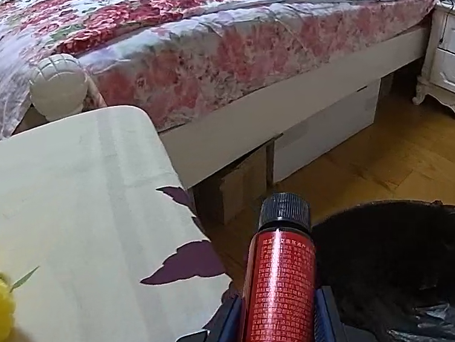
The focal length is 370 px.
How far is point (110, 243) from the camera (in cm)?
21.0
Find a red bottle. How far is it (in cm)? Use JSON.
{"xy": [277, 308], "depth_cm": 10.4}
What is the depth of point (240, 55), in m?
0.745
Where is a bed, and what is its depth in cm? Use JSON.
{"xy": [200, 11], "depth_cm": 67.3}
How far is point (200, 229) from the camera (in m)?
0.228
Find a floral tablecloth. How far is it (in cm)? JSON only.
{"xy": [80, 193], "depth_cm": 24.1}
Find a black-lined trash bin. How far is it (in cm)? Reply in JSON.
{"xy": [442, 290], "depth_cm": 37.1}
